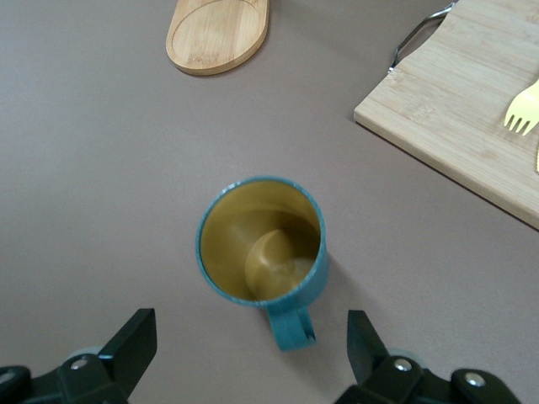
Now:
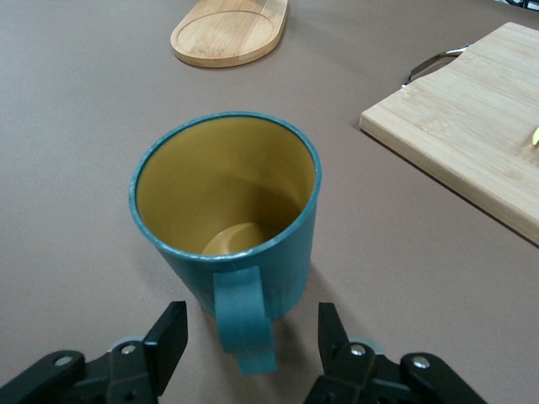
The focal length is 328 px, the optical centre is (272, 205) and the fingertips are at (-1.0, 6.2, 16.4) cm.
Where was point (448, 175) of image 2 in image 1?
[433, 161]
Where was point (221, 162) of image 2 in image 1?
[250, 205]
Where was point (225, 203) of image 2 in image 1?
[256, 224]
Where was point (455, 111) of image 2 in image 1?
[438, 93]
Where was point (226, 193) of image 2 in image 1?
[256, 218]
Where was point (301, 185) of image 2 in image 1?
[309, 211]
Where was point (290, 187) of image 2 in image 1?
[302, 210]
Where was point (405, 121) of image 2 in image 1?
[393, 112]
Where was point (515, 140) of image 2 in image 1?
[492, 117]
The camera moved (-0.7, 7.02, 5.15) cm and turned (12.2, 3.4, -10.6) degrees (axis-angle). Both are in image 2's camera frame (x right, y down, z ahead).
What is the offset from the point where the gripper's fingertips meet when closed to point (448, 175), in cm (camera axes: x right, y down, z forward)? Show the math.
Match in image 1: (433, 161)
Lens distortion: small
Without the rotation = (433, 161) rotated by (-12.2, -3.4, 10.6) degrees = (409, 259)
Disparity in y = 259 - 175 = 84 px
Pixels from centre = 259 - 205 = 54 px
Depth = (focal length × move down - pixels from centre × move ahead) / disparity = (328 × 7.02 - 54 × 5.15) / 84 = (2302.56 - 278.1) / 84 = 2024.46 / 84 = 24.1 cm
Right of the camera = (x - centre x) × depth / focal length = (448 - 272) × 24.1 / 328 = 12.9 cm
Down from the camera = (y - centre y) × depth / focal length = (175 - 205) × 24.1 / 328 = -2.2 cm
From the fingertips = (right, down, depth) - fingertips = (12.9, -2.2, 24.1) - (-1.0, 6.2, 16.4) = (13.9, -8.4, 7.7) cm
Would closing now pinch that exact spot? no
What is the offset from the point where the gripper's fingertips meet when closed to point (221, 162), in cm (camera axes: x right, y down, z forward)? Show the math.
Match in image 1: (250, 205)
Lens distortion: small
Without the rotation = (250, 205) rotated by (-12.2, -3.4, 10.6) degrees = (223, 270)
Disparity in y = 270 - 162 = 108 px
Pixels from centre = 270 - 205 = 65 px
Depth = (focal length × move down - pixels from centre × move ahead) / disparity = (328 × 7.02 - 65 × 5.15) / 108 = (2302.56 - 334.75) / 108 = 1967.81 / 108 = 18.2 cm
Right of the camera = (x - centre x) × depth / focal length = (221 - 272) × 18.2 / 328 = -2.8 cm
Down from the camera = (y - centre y) × depth / focal length = (162 - 205) × 18.2 / 328 = -2.4 cm
From the fingertips = (right, down, depth) - fingertips = (-2.8, -2.4, 18.2) - (-1.0, 6.2, 16.4) = (-1.8, -8.6, 1.8) cm
Would closing now pinch that exact spot? no
